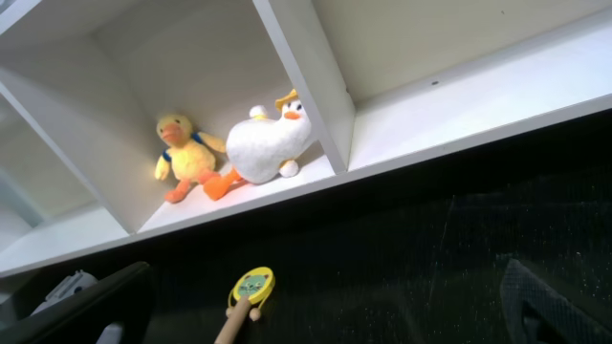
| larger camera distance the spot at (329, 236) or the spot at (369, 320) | the spot at (329, 236) |
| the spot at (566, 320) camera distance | 6.7 cm |
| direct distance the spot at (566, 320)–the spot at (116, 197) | 47.1 cm |
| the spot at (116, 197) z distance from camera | 42.1 cm |
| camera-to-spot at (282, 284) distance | 35.0 cm |
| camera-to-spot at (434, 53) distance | 41.8 cm |
